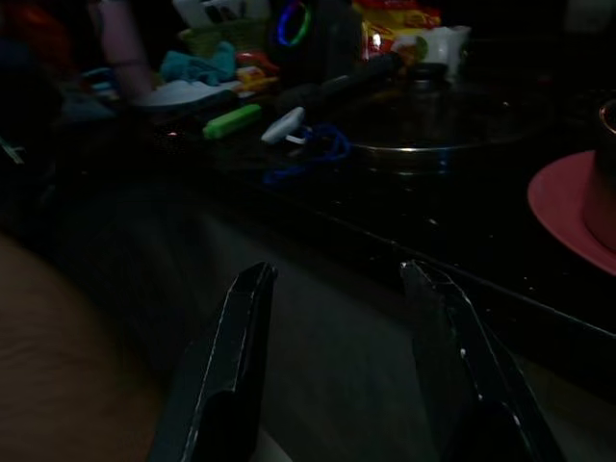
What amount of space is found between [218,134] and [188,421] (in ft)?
1.65

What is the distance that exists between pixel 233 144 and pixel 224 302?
44.2cm

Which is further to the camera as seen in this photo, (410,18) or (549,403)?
(410,18)

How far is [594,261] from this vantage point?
201mm

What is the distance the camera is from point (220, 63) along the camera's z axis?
0.82 metres

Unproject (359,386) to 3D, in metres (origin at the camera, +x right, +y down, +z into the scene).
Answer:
(0.055, 0.179, 0.443)

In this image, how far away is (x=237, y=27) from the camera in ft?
2.77

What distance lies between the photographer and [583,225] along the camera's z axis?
0.797 feet

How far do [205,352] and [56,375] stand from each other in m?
0.15

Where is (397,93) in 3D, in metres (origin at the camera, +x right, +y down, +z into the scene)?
(0.120, -0.186, 0.539)

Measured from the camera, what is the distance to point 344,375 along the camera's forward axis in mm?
458

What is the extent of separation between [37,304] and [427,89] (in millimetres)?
445

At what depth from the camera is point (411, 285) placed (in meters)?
0.10

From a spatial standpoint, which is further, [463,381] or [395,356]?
[395,356]

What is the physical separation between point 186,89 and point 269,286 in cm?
74.7

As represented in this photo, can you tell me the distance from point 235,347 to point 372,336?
1.064 ft

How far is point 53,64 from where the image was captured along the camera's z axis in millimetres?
738

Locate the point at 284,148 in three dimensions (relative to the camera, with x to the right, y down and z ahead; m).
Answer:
(-0.031, -0.094, 0.459)

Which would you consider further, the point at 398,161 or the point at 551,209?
the point at 398,161

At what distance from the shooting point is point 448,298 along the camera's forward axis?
0.08 m

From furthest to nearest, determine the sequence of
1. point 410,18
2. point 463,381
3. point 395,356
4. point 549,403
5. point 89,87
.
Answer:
point 89,87
point 410,18
point 395,356
point 549,403
point 463,381

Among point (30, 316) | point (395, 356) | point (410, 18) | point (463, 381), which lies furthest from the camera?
point (410, 18)

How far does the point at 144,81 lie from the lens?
82.9 cm
